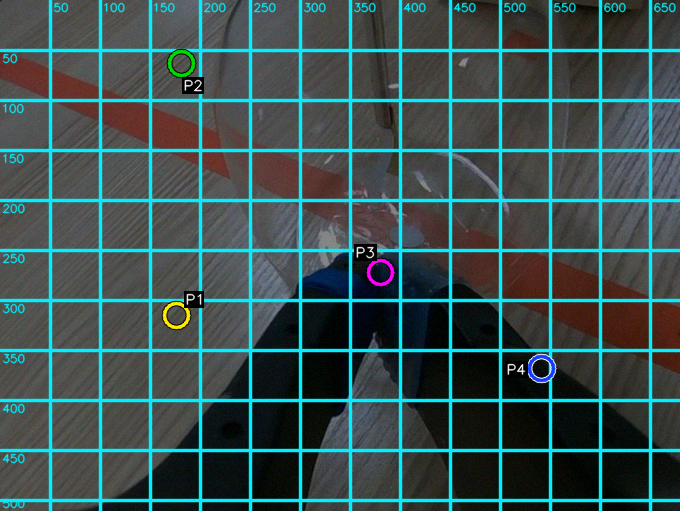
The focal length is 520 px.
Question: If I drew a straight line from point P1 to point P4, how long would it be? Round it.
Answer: Looks like 14 cm.

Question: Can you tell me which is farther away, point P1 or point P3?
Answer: I think point P1.

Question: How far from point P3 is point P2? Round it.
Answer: My estimate is 21 cm.

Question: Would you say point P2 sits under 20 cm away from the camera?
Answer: no

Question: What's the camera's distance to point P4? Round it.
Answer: Looks like 8 cm.

